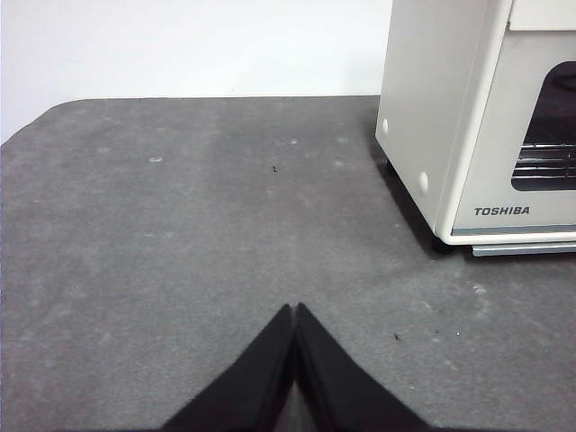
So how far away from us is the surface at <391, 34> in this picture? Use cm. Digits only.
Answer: 40.6
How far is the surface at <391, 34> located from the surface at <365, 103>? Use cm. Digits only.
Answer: 27.9
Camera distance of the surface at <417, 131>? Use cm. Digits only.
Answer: 34.4
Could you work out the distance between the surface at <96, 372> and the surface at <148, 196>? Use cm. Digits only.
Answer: 21.3
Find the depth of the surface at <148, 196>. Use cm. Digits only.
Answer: 42.4
